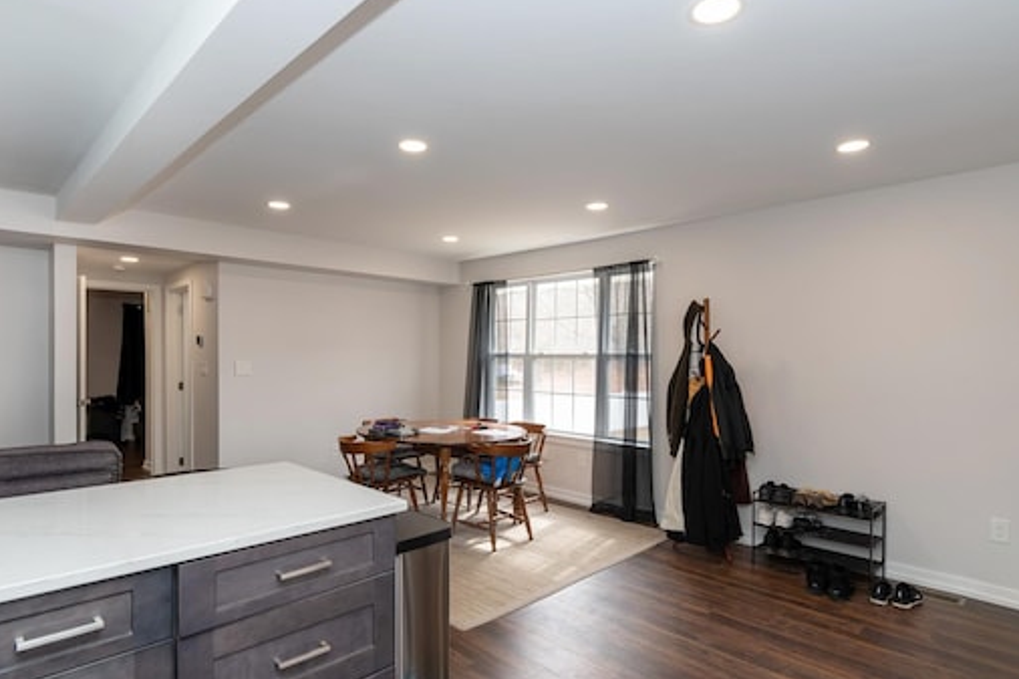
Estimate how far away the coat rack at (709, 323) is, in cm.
421.5
